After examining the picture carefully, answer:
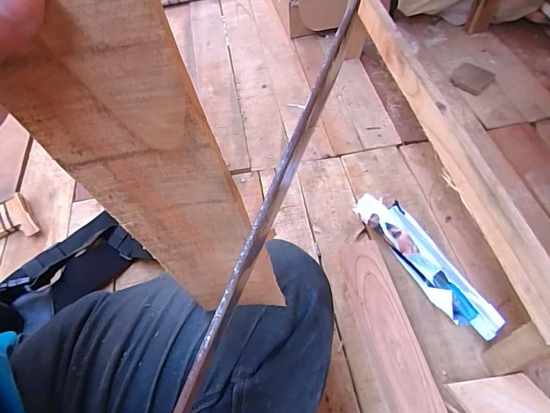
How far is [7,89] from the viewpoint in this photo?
135 millimetres

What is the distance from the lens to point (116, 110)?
147mm

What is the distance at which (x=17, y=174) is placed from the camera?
2.275 ft

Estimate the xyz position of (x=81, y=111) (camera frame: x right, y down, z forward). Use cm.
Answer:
(-8.3, -4.1, 14.6)

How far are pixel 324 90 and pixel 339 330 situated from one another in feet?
1.311

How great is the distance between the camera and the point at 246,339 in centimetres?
28.8

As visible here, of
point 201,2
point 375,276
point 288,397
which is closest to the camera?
point 288,397

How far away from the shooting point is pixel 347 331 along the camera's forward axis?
1.666ft

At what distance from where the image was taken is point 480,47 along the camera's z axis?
0.837 metres

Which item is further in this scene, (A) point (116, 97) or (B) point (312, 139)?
(B) point (312, 139)

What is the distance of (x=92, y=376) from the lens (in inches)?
12.20

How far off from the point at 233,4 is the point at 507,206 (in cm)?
97.4

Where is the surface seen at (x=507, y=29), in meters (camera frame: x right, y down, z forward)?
(0.581, -0.441, 0.856)

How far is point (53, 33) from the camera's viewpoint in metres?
0.121

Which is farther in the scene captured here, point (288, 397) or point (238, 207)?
point (288, 397)

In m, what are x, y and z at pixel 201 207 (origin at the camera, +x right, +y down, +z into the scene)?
(-0.043, 0.001, 0.202)

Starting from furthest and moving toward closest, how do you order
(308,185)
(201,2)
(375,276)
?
(201,2), (308,185), (375,276)

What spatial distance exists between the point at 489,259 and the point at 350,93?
0.446 m

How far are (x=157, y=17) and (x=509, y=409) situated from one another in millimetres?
561

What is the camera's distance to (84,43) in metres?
0.123

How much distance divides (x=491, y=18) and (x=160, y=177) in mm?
1026

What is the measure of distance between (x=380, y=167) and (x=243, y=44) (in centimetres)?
52.0

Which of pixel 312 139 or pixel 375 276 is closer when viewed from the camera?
pixel 375 276
